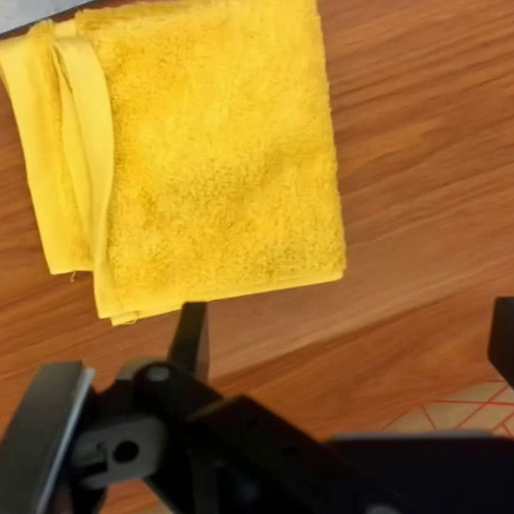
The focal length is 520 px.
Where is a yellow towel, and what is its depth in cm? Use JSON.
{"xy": [167, 91], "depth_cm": 28.3}
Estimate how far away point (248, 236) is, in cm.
30.7
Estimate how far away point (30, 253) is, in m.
0.307
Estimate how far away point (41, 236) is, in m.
0.305
